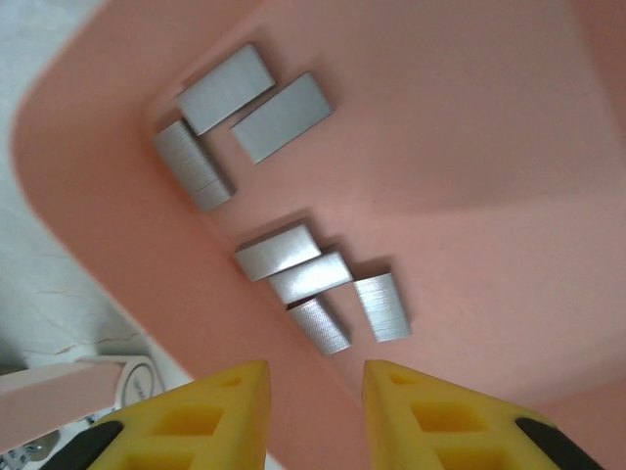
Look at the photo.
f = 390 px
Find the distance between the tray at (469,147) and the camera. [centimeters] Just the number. 11.0
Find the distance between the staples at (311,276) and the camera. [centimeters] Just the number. 13.1
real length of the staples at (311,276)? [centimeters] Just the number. 2.7
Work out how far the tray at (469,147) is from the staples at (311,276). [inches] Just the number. 2.5
